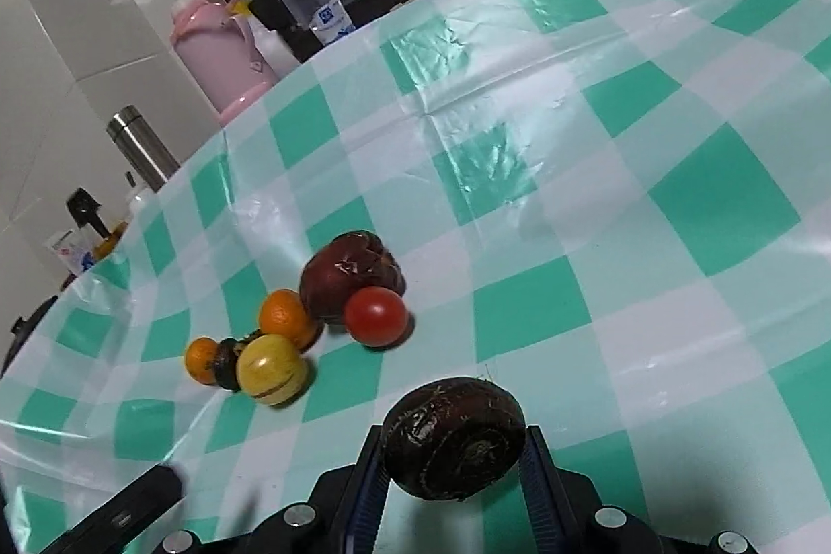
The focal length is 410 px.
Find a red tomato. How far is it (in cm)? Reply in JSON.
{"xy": [376, 313], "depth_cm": 22.0}
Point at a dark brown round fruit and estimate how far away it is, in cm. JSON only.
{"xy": [454, 435], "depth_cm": 10.0}
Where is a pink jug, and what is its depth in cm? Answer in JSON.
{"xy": [215, 46], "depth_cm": 49.1}
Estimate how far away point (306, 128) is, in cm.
28.6
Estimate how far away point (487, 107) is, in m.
0.251
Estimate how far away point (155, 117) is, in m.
0.597
